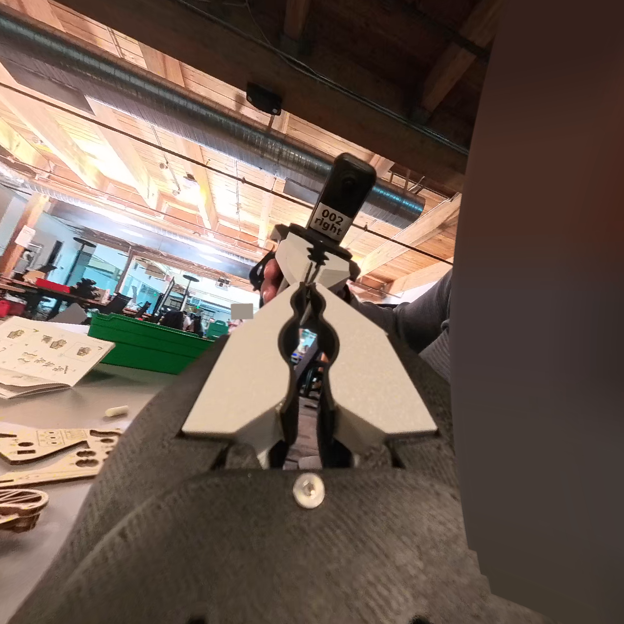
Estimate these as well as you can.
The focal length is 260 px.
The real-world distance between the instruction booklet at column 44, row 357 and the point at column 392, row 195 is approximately 9.9 feet.
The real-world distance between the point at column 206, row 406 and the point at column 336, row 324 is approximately 0.2 feet.
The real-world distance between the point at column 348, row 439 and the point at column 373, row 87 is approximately 10.3 feet.
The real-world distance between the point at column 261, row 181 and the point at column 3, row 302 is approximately 16.3 feet.
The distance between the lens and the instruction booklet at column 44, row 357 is 1.3 feet.
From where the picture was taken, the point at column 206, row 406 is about 0.2 feet away.
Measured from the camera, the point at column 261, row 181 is 14.1 feet away.
